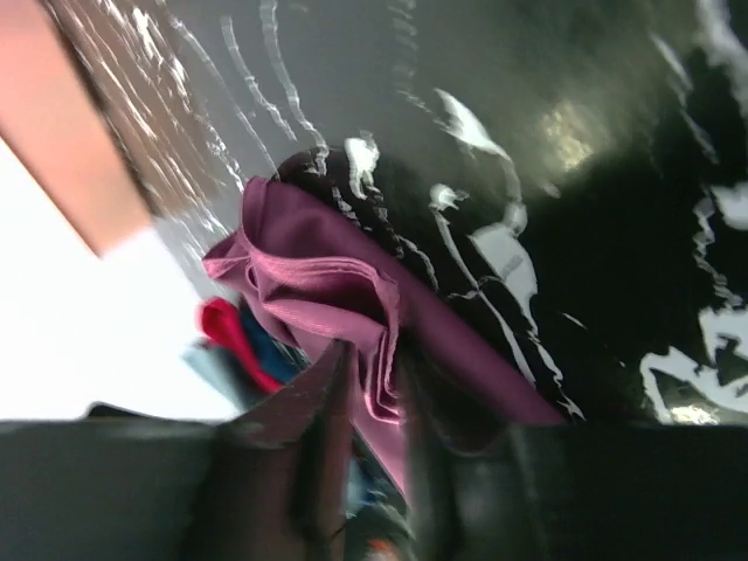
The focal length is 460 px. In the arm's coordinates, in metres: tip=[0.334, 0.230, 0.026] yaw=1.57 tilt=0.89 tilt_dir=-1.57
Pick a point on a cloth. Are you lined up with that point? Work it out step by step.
Cloth: pixel (318, 283)
Going straight down, the gripper lands at: (408, 320)
Gap right in the image: about -0.019 m
Gap up in the image: about 0.019 m
Image right, in the arm's axes = (cos(yaw), sin(yaw)) = (cos(1.57), sin(1.57)) = (0.001, 1.000)
Image up, in the arm's axes = (-sin(yaw), cos(yaw)) = (-1.000, 0.001)
Move = gap right * image right + gap up * image up = -0.019 * (0.001, 1.000) + 0.019 * (-1.000, 0.001) = (-0.019, -0.019) m
Target = tip + move = (0.334, 0.230) + (-0.019, -0.019) = (0.315, 0.211) m
Distance to move = sqrt((-0.019)^2 + (-0.019)^2) = 0.027 m
Lined up (within 0.02 m)? 0.027 >= 0.02, so no
